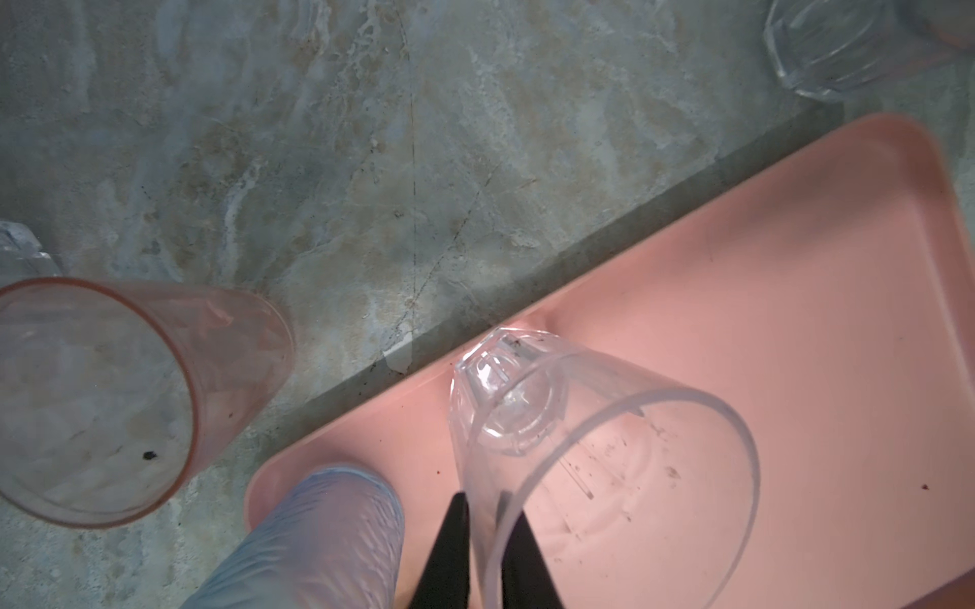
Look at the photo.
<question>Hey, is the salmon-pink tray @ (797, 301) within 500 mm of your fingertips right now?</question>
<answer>yes</answer>
